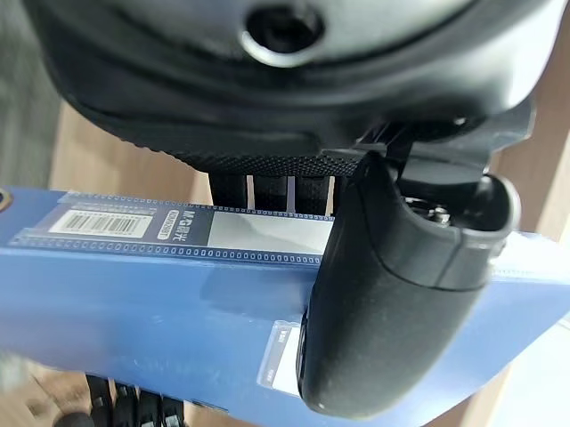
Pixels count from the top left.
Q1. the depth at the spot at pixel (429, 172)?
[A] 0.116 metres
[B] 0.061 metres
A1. B

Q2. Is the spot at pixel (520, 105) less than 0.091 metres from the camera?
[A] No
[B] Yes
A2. B

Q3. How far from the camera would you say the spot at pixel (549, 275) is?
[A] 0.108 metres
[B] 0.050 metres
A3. A

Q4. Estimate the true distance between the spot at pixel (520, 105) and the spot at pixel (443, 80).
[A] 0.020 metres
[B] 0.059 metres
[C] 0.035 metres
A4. A

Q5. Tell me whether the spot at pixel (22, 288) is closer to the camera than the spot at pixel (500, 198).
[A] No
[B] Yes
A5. A

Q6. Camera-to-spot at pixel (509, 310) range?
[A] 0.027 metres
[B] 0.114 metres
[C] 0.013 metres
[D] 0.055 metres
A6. B

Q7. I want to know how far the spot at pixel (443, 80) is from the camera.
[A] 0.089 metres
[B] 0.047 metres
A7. B

